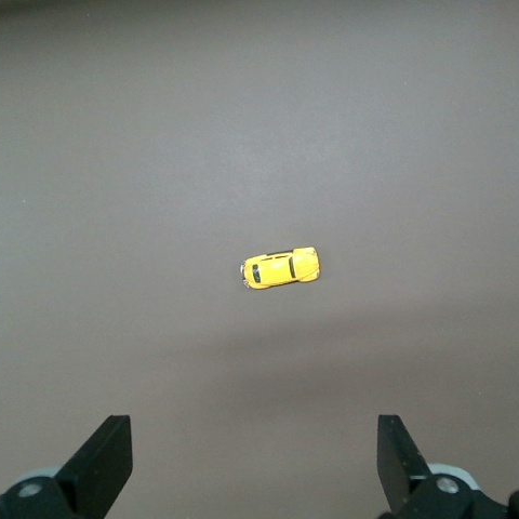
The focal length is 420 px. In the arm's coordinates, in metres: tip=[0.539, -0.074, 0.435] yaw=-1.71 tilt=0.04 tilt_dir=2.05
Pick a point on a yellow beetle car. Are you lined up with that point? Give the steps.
Yellow beetle car: at (296, 265)
Where the gripper would land: (286, 274)
Error right in the image: about 0.014 m
Error up in the image: about 0.012 m
Image right, in the arm's axes = (cos(yaw), sin(yaw)) = (cos(-1.71), sin(-1.71)) = (-0.139, -0.990)
Image up, in the arm's axes = (-sin(yaw), cos(yaw)) = (0.990, -0.139)
Move = error right * image right + error up * image up = 0.014 * (-0.139, -0.990) + 0.012 * (0.990, -0.139) = (0.010, -0.016) m
Target = tip + move = (0.539, -0.074) + (0.010, -0.016) = (0.549, -0.090) m
Distance to move = sqrt(0.010^2 + (-0.016)^2) = 0.019 m
Lined up (within 0.02 m)? 0.019 < 0.02, so yes
